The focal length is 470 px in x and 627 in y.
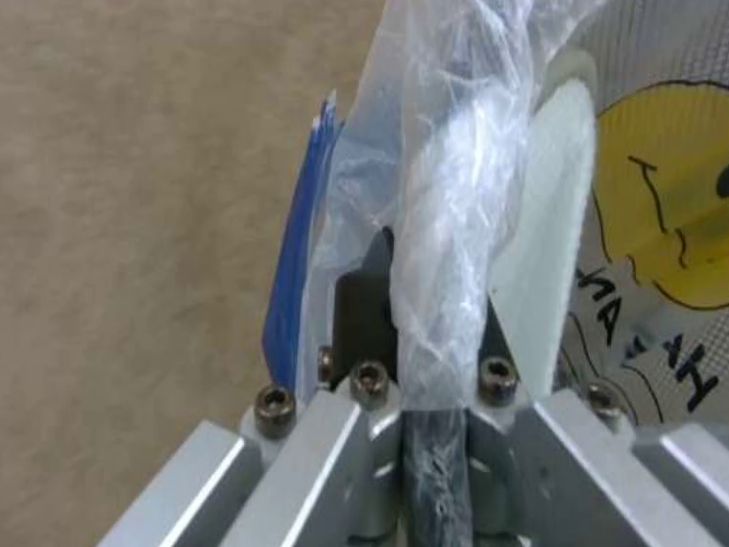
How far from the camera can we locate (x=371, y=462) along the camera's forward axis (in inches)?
3.73

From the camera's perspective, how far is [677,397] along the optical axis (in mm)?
226

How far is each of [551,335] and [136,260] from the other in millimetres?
375

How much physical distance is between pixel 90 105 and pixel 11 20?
0.108 metres

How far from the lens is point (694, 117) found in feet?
0.632

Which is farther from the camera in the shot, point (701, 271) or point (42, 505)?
point (42, 505)

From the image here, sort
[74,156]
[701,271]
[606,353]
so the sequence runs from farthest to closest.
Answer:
[74,156] → [606,353] → [701,271]

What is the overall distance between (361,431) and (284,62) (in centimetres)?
48.8

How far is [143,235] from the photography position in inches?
16.95

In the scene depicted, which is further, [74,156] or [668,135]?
[74,156]

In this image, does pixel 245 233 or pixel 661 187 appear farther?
pixel 245 233

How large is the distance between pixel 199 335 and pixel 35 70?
0.262 metres

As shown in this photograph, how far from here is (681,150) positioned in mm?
202

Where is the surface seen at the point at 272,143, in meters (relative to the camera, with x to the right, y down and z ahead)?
(-0.096, -0.101, 0.491)

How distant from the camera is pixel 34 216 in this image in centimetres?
41.1

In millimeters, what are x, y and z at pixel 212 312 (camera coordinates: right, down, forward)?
(-136, 27, 424)

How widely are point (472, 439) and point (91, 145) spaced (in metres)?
0.461

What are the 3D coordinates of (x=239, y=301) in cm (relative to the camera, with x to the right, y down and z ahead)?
(-11.4, 1.9, 43.2)

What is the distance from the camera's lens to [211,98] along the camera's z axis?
490mm

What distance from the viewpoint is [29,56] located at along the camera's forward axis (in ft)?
1.494

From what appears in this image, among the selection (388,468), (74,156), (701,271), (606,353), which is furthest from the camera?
(74,156)

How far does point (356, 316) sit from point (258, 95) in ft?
1.412

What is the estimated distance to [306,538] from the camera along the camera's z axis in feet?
0.231
